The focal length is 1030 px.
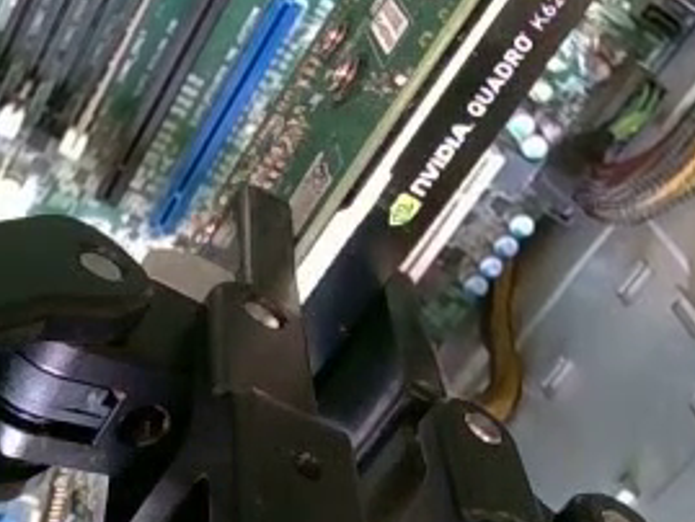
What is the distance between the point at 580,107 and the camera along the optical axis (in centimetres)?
34.2

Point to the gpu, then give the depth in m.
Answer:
(481, 19), 0.131 m

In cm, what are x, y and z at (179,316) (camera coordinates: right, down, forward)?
(-2.0, 0.6, 11.8)

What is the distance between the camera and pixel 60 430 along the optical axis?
0.365 feet

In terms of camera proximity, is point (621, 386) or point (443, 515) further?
point (621, 386)

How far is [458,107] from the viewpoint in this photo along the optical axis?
0.132 metres

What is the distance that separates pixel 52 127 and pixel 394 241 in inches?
8.43

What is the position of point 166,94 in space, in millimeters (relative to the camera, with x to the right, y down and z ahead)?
(-58, -53, 328)

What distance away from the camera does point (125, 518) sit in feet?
0.351

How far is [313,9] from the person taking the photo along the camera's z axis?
323mm

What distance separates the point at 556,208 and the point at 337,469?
0.249 m

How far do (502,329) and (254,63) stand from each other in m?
0.123

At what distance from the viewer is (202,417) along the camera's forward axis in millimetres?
100

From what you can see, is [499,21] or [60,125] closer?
[499,21]

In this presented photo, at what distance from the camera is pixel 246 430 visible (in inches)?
3.60

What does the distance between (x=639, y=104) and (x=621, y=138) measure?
0.013m

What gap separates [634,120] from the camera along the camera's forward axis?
1.035 feet
